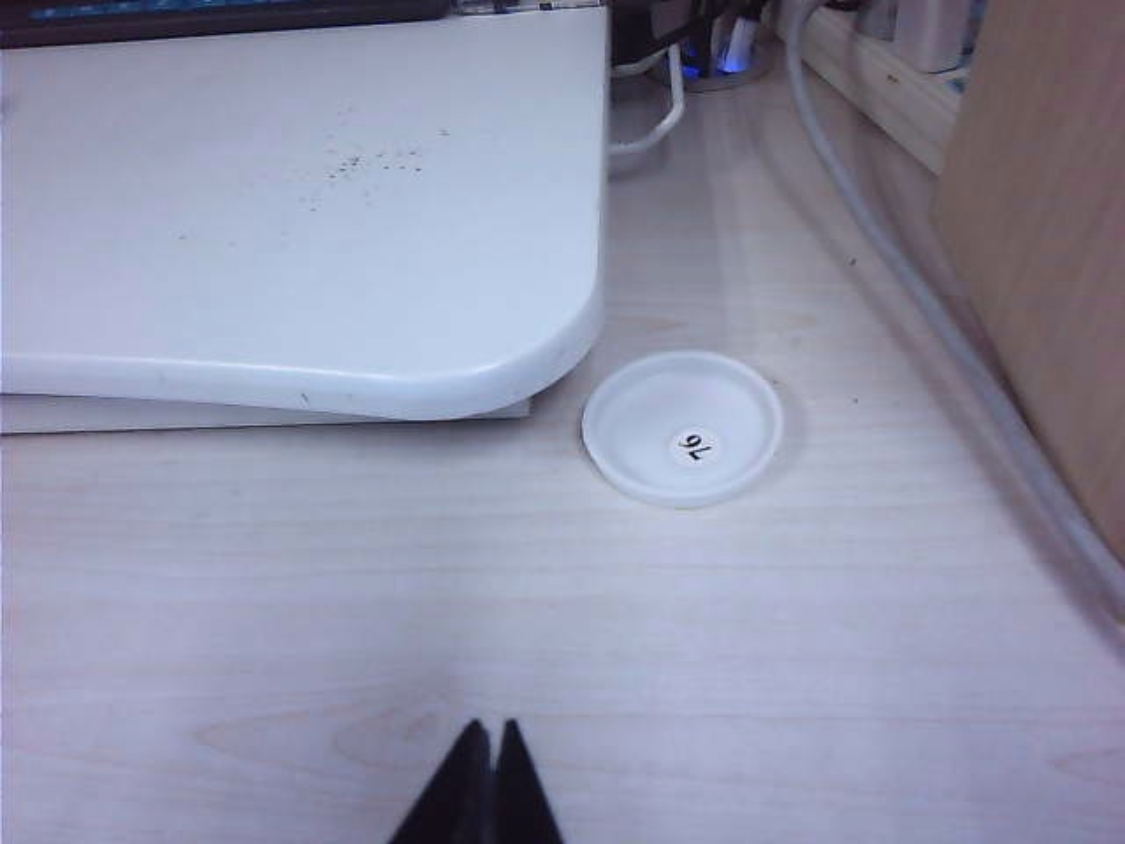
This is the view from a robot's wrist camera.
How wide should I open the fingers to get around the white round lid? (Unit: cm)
7.0
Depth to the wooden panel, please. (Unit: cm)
25.1
